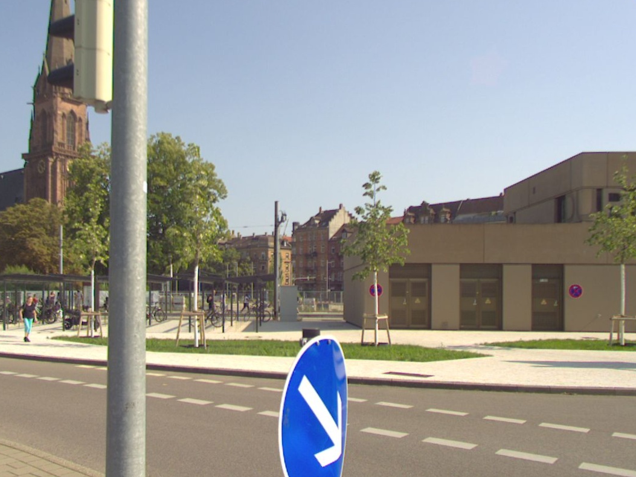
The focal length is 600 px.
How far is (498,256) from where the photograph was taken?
89.6ft

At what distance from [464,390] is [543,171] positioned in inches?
931

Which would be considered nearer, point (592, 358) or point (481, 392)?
point (481, 392)

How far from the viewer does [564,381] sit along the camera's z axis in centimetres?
1112

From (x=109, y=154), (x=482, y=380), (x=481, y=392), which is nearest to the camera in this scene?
(x=109, y=154)

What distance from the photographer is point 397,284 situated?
89.4 feet

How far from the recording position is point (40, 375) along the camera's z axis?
10.5 meters

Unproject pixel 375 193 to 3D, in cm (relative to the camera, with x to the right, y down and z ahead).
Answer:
(181, -140, 2037)

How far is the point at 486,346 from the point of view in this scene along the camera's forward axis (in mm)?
20473

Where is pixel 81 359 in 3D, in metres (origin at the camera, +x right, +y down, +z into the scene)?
(-5.28, 2.64, 12.79)

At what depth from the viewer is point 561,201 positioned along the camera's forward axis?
3034 cm

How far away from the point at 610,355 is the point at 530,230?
11.0m

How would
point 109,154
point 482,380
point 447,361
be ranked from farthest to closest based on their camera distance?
point 447,361, point 482,380, point 109,154

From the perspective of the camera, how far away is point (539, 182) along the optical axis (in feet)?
105

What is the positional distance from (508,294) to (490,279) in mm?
969

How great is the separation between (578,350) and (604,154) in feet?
40.0

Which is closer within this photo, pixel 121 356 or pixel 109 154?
pixel 109 154

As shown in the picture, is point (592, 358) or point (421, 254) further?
point (421, 254)

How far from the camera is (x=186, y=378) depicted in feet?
34.5

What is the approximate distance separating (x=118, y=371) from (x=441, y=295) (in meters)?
18.1

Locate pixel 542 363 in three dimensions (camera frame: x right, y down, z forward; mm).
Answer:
(5192, 2882, 14949)

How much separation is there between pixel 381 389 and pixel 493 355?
791 centimetres

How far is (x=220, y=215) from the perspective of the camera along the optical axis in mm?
17867
